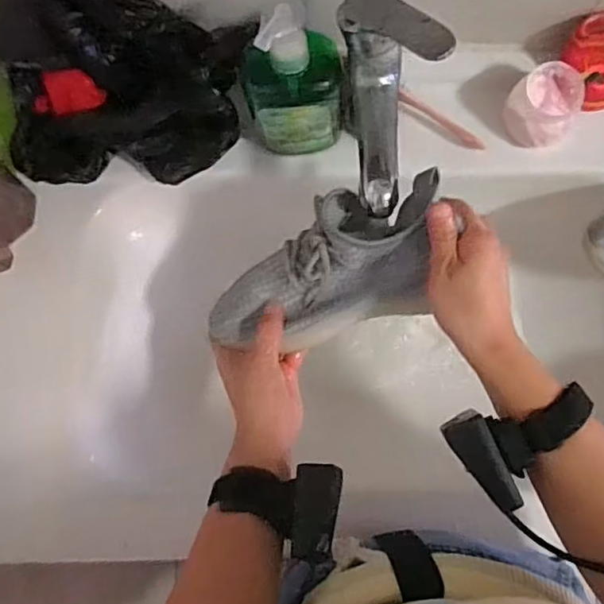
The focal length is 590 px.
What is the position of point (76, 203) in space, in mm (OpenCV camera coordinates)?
(-214, -93, 591)

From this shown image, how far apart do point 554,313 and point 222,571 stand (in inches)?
16.80

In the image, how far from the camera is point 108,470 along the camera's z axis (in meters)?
0.576

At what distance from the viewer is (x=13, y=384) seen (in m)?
0.574

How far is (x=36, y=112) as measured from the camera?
1.843 ft

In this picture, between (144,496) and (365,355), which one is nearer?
(144,496)

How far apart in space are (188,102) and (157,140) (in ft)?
0.153

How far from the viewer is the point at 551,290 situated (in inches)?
24.56

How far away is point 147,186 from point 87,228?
2.77 inches

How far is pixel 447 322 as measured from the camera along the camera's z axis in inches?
16.58

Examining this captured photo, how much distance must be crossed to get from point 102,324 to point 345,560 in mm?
326

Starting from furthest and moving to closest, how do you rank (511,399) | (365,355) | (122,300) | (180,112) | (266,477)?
(365,355) > (122,300) > (180,112) > (266,477) > (511,399)

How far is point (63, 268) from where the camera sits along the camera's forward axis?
0.594 meters

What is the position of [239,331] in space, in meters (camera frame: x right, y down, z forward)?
(-0.053, 0.026, 0.517)

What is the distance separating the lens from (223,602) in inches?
15.53

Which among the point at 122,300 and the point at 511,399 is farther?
the point at 122,300

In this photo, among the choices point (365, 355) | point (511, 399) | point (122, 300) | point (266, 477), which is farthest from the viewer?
point (365, 355)

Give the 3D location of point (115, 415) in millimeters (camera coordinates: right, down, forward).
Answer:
(-182, 112, 595)

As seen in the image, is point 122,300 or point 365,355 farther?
point 365,355

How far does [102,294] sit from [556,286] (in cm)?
46.8

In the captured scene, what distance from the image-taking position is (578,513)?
0.376 meters

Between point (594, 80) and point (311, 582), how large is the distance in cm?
50.7

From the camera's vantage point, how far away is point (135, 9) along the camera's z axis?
1.659 ft
